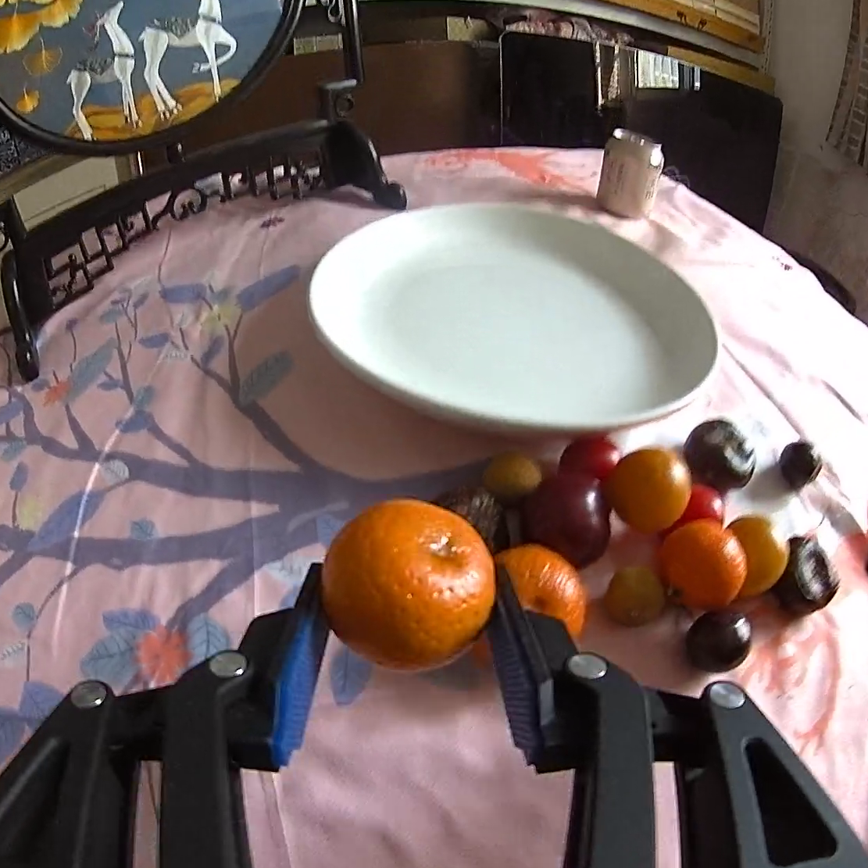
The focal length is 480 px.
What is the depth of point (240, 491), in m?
0.224
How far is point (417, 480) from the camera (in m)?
0.225
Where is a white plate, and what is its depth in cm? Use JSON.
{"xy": [503, 317], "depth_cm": 30.0}
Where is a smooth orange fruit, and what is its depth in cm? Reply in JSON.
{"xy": [407, 571], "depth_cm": 9.4}
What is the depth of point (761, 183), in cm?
105.2
